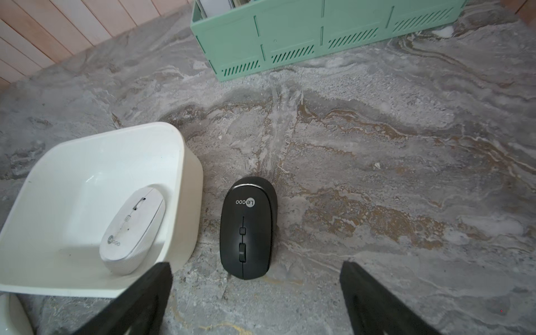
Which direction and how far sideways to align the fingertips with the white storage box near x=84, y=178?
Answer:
Compared with the fingertips, the white storage box near x=84, y=178 sits off to the side by 27.5 centimeters to the left.
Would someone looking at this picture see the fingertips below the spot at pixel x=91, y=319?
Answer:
No.
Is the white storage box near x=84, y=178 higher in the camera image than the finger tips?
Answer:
Yes.
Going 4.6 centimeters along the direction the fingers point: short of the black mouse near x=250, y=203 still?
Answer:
Yes
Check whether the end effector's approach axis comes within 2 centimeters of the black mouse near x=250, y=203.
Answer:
No
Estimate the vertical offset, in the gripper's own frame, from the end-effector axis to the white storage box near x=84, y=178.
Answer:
The up/down offset of the white storage box near x=84, y=178 from the tool axis, in the tool frame, is 6.2 centimeters down.
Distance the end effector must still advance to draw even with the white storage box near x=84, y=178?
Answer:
The forward distance from the fingertips along the tool axis to the white storage box near x=84, y=178 is 19.1 centimeters.
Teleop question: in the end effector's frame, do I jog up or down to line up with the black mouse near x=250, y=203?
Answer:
In the gripper's own frame, the vertical direction toward the black mouse near x=250, y=203 is down.
